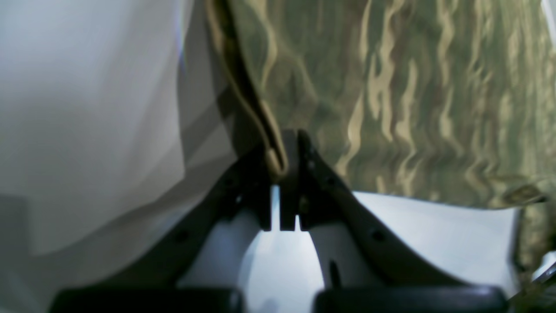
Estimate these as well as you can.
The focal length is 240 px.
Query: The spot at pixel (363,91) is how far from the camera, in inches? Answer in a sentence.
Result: The spot at pixel (363,91) lies at roughly 6.4 in from the camera.
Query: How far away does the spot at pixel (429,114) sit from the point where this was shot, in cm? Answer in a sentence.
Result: In this image, the depth of the spot at pixel (429,114) is roughly 19.2 cm.
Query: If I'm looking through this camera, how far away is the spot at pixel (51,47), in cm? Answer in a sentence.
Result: In camera coordinates, the spot at pixel (51,47) has a depth of 8.0 cm.
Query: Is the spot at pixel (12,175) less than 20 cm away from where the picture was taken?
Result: Yes
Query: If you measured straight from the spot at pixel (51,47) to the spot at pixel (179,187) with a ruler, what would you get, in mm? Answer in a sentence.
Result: The distance of the spot at pixel (51,47) from the spot at pixel (179,187) is about 67 mm.
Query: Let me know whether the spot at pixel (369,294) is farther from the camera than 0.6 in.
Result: Yes
